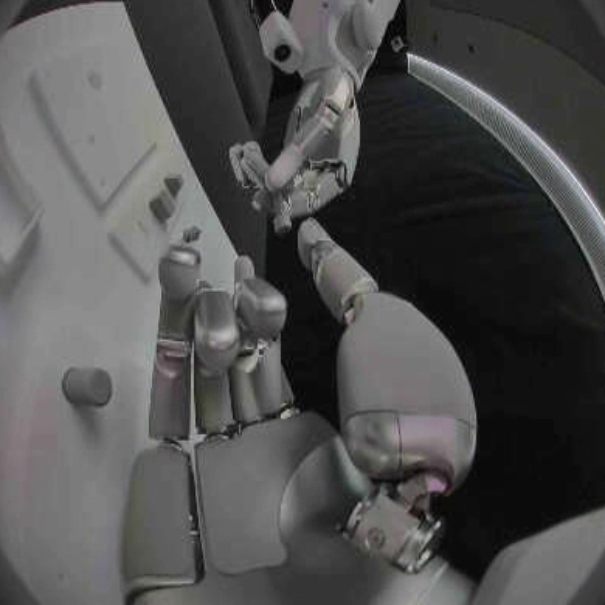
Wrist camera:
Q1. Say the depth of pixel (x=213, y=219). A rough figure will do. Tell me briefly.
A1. Roughly 0.30 m.

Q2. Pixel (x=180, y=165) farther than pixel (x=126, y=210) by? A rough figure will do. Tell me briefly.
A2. Around 0.08 m deeper.

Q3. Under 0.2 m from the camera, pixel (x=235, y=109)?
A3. Nope.

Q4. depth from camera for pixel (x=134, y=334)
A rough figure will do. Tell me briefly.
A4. About 0.14 m.

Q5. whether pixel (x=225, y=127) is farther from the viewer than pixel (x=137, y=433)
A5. Yep.

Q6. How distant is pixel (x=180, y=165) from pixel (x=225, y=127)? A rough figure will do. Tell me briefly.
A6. About 0.23 m apart.

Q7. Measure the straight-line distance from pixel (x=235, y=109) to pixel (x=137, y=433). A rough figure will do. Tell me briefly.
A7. Around 0.59 m.

